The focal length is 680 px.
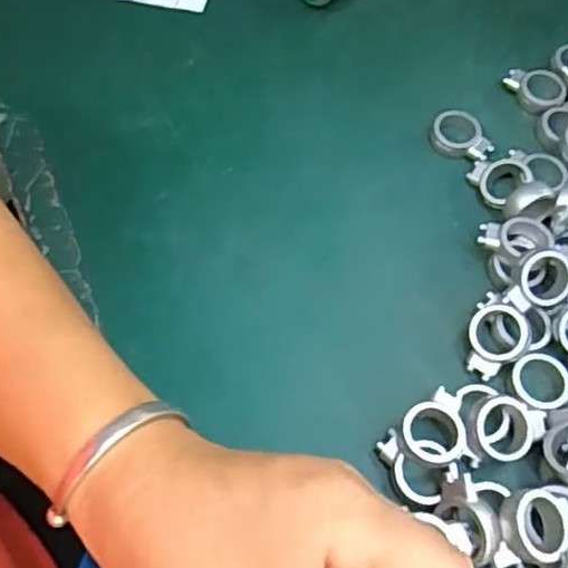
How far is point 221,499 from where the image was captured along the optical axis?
0.20 metres

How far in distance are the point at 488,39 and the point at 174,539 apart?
0.34 m

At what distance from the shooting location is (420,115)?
0.38m

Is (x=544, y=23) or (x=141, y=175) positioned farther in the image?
(x=544, y=23)

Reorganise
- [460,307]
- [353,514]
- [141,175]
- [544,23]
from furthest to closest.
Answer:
[544,23]
[141,175]
[460,307]
[353,514]

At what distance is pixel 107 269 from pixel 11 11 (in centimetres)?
20.6

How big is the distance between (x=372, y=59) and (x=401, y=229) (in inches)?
4.52

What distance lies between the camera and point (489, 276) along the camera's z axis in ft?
1.07

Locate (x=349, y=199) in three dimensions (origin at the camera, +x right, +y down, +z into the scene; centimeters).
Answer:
(3.5, -4.5, 35.8)

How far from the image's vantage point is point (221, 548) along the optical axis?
19.3cm

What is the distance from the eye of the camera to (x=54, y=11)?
427 millimetres

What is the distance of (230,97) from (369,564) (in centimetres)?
27.6

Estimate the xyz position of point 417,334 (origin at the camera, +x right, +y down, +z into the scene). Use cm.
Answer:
(6.3, 2.3, 32.3)

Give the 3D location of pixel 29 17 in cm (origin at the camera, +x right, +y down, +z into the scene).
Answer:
(-16.0, -16.8, 42.4)

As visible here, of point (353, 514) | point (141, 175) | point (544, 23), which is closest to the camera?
point (353, 514)

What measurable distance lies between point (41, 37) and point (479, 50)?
267mm

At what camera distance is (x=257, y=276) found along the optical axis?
1.121 feet

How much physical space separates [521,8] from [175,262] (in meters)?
0.27

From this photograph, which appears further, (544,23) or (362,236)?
(544,23)

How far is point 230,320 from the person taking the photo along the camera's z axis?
33.1 centimetres

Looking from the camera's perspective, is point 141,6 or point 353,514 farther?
point 141,6

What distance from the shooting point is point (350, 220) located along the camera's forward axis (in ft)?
1.16

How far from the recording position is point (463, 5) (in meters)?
0.41
